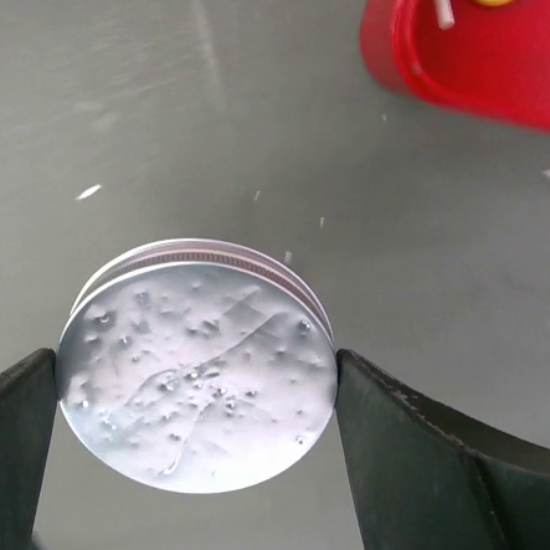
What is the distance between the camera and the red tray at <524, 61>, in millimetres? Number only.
170

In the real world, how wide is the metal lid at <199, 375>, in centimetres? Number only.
8.0

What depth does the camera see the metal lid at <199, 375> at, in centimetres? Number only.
14.0

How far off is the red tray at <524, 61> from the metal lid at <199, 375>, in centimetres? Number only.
15.9

